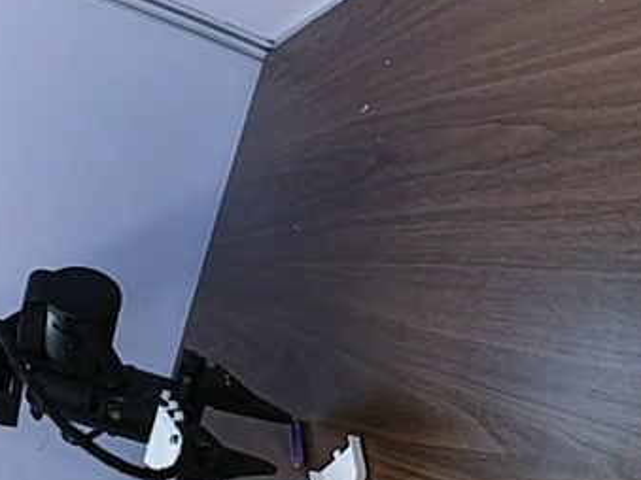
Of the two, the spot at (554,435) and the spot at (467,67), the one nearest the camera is the spot at (554,435).
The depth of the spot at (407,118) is 20.7 inches.
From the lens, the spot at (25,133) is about 33.0 inches away.
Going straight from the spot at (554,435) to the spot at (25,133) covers 31.5 inches.
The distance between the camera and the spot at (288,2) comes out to 33.5 inches.
